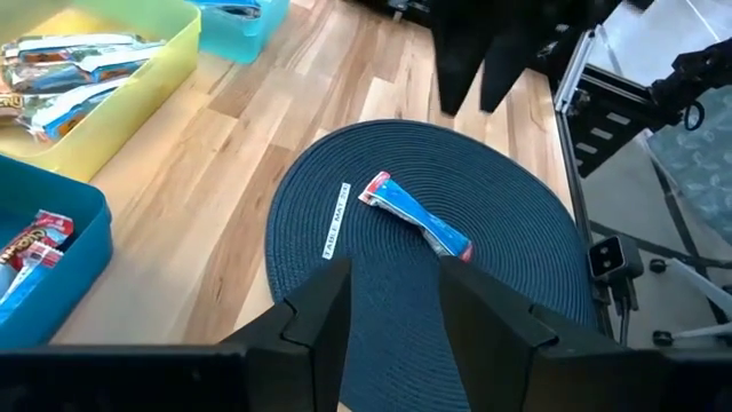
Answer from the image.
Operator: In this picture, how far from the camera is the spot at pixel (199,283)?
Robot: 31.4 centimetres
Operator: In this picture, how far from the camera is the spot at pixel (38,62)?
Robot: 37.1 centimetres
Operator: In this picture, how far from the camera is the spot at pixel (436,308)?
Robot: 36.1 centimetres
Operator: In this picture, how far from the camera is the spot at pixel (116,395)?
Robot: 3.5 centimetres
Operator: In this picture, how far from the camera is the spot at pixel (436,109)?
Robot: 54.6 centimetres
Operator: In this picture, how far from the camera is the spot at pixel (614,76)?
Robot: 73.5 centimetres
